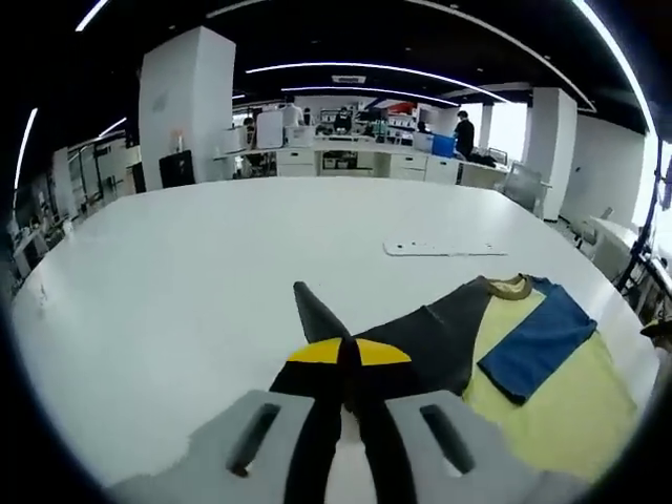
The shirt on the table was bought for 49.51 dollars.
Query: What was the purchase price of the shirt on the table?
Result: 49.51 dollars
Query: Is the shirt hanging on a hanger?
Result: No, the shirt is lying on the table.
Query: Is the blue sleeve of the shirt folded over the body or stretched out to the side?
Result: The blue sleeve is folded over the body of the shirt.
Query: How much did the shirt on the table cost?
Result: Can't tell from the photo.
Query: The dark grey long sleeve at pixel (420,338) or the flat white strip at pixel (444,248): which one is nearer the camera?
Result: The dark grey long sleeve, I think.
